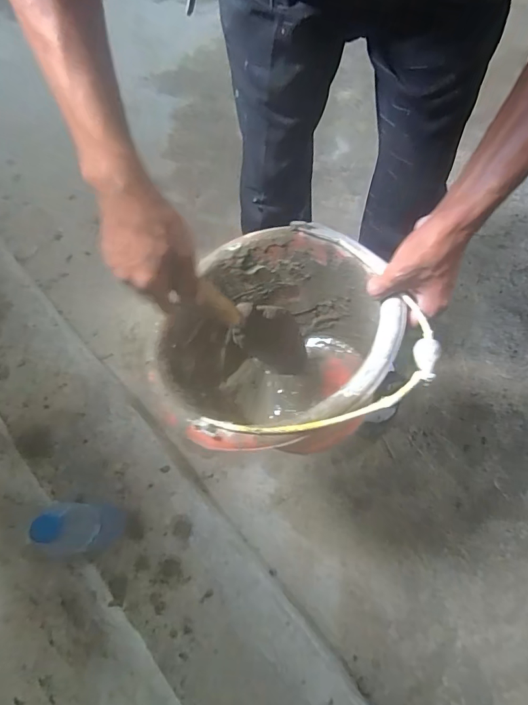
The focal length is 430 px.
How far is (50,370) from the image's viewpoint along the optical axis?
87.6 centimetres

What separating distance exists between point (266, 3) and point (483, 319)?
0.832 m

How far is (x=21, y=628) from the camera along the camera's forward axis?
440mm

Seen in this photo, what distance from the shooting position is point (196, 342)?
22.72 inches

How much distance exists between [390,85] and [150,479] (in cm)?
70.8

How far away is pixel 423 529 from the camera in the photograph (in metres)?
0.817

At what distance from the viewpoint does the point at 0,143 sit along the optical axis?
139.6 centimetres

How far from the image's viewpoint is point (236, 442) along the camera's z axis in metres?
0.423

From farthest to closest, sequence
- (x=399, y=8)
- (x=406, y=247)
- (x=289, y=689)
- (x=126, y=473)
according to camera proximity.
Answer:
(x=126, y=473)
(x=289, y=689)
(x=399, y=8)
(x=406, y=247)

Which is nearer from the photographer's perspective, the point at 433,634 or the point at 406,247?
the point at 406,247

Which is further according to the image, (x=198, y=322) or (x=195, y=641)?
(x=195, y=641)

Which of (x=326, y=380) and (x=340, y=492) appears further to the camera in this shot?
(x=340, y=492)

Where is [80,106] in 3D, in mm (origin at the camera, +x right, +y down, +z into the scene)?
(-139, -188, 332)

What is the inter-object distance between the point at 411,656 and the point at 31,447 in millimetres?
741

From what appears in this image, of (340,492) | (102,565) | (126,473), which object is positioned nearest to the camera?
(102,565)

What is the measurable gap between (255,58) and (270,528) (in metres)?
0.758

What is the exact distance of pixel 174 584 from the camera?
0.692 metres

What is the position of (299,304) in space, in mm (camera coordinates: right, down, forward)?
(53, -70, 623)

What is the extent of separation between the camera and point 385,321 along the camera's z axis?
43.0cm

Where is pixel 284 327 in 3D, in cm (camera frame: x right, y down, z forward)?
(3.1, -3.6, 60.7)

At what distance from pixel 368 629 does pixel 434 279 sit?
2.056ft

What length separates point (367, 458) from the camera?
892 millimetres

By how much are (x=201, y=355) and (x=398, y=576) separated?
0.550 m
